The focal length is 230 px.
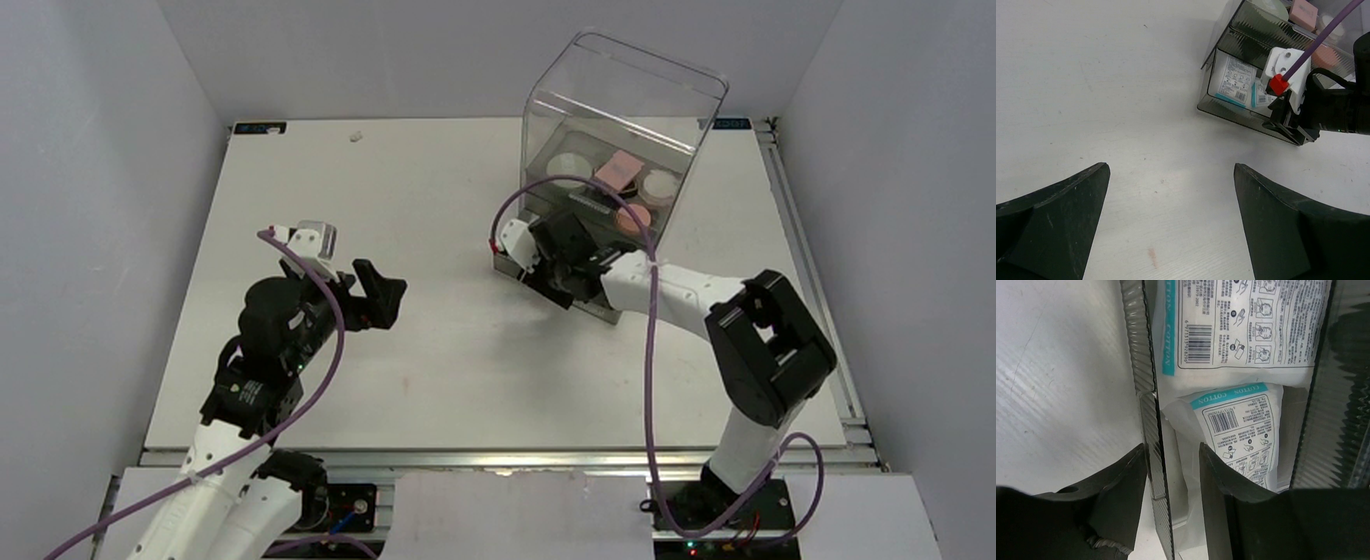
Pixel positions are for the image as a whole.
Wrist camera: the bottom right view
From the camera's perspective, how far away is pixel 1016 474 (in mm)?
156

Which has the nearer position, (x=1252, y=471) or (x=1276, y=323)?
(x=1276, y=323)

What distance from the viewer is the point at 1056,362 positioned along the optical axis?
14.1 cm

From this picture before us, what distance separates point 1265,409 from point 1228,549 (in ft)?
0.378

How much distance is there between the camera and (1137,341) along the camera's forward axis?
138 mm

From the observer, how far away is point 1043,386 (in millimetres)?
143

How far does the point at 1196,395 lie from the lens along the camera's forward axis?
14.4 centimetres

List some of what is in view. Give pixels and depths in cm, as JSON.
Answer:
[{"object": "grey drawer", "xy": [1139, 350], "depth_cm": 13.7}]

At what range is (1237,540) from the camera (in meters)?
0.058

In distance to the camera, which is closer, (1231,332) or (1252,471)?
(1231,332)

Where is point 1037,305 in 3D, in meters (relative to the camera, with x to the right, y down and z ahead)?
(-0.082, -0.067, 0.128)

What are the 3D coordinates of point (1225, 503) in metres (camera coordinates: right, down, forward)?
(0.011, 0.021, 0.059)

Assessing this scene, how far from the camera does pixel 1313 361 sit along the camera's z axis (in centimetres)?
14.9

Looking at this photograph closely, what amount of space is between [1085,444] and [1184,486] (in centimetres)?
9.2

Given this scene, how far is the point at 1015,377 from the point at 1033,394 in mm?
13

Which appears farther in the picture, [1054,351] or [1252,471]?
[1252,471]

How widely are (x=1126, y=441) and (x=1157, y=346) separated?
82 mm

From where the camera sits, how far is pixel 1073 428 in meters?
0.160
